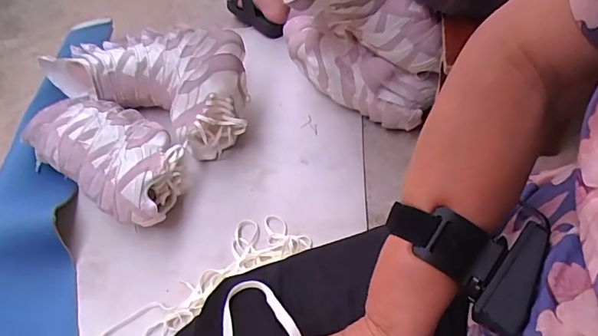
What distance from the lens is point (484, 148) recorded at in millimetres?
279

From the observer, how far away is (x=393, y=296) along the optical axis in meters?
0.28

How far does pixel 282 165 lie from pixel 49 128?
0.46 meters

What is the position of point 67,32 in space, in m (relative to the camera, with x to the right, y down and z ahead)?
(-0.603, -0.352, 1.193)

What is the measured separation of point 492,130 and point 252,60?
87.4cm

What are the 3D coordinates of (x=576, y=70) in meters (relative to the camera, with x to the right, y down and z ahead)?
(0.157, -0.055, 0.259)

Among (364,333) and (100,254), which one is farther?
(100,254)

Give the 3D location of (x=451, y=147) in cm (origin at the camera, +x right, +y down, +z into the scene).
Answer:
(9.4, -1.2, 28.1)

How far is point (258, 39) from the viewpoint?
1.16 metres

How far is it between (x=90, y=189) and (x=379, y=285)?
2.307ft

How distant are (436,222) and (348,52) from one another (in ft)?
2.35

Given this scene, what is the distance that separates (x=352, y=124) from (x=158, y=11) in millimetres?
610

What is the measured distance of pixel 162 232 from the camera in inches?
34.15

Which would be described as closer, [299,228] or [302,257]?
[302,257]

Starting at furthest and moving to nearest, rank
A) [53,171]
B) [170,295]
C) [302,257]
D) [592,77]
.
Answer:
[53,171] > [170,295] > [302,257] > [592,77]

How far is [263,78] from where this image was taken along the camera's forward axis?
3.444 ft

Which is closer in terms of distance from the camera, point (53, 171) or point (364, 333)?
point (364, 333)

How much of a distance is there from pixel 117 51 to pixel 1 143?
0.34 m

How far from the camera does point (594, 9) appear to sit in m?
0.23

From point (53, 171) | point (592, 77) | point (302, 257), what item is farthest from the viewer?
point (53, 171)

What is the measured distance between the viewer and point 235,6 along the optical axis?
1143 millimetres

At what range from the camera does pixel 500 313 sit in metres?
0.28

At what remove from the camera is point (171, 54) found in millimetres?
954
